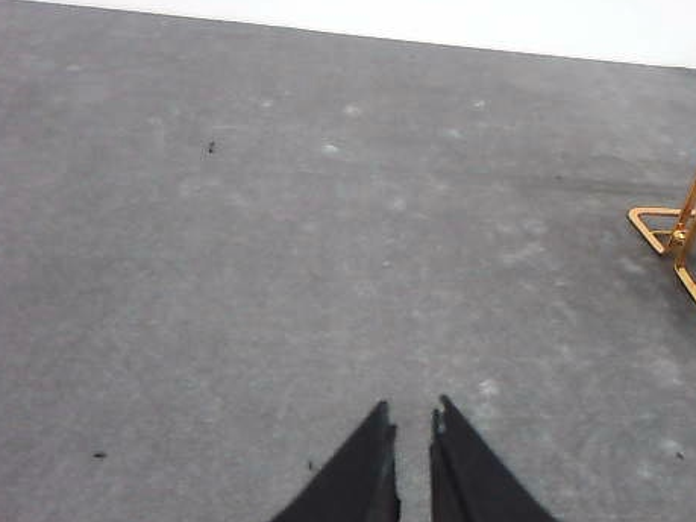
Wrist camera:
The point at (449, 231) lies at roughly 39.6 centimetres from the camera.
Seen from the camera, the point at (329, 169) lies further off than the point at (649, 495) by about 19.8 centimetres.
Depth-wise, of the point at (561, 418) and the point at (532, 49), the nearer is the point at (561, 418).
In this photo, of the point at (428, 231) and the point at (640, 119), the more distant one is the point at (640, 119).
